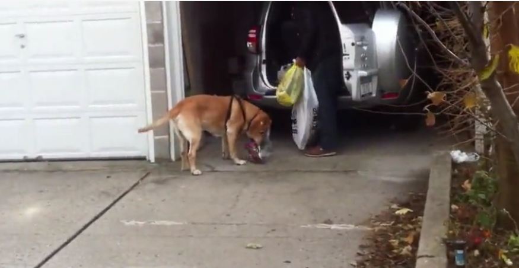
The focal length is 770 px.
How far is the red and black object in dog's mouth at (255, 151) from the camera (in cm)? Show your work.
Opposite edges: (251, 140), (256, 163)
True size ≈ 25.2 cm
Size in pixels = √((256 - 251)² + (163 - 140)²) = 24 px
Distance = focal length × true size / size in pixels = 770 × 25.2 / 24 = 808.5 cm
